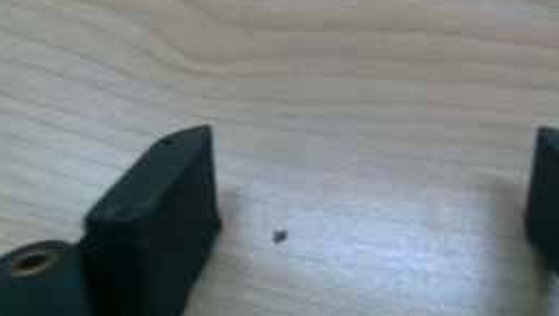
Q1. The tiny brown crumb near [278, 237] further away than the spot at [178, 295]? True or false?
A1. True

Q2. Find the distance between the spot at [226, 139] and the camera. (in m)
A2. From the viewpoint of this photo, the spot at [226, 139] is 0.12 meters away.

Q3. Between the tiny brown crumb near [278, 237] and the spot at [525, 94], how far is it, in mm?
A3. The vector from the spot at [525, 94] to the tiny brown crumb near [278, 237] has a length of 73 millimeters.

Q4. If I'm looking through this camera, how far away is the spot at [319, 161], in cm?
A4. The range from the camera to the spot at [319, 161] is 11 centimeters.

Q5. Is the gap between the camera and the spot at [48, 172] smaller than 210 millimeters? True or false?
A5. True

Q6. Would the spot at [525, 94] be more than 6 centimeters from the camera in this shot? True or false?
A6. True

